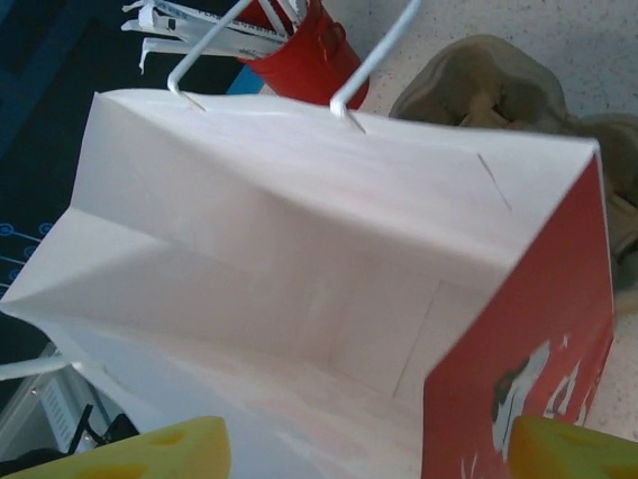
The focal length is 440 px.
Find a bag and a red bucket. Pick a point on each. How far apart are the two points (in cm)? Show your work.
Bag: at (375, 295), depth: about 40.2 cm
Red bucket: at (316, 62), depth: about 40.7 cm
Gap across the image: about 22.3 cm
Depth gap = 40.7 - 40.2 = 0.5 cm
Distance = sqrt(gap across the image^2 + depth gap^2) = sqrt(22.3^2 + 0.5^2) = 22.3 cm
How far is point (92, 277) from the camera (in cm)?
20.2
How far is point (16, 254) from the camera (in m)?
0.55
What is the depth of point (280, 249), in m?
0.31
